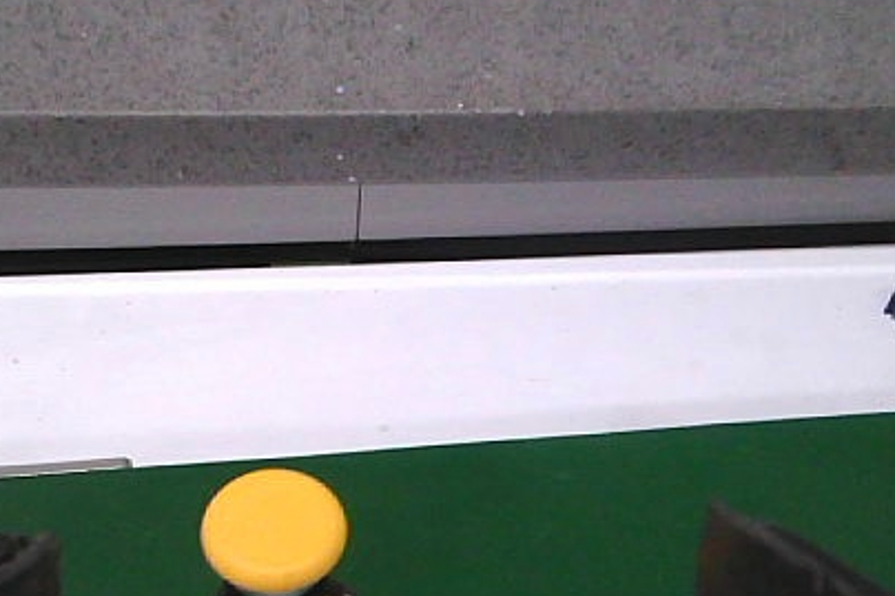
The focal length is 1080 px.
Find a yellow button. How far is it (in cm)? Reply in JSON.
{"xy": [273, 523], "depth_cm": 27.8}
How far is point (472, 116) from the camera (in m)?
0.517
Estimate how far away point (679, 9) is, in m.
0.597
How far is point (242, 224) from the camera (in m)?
0.564
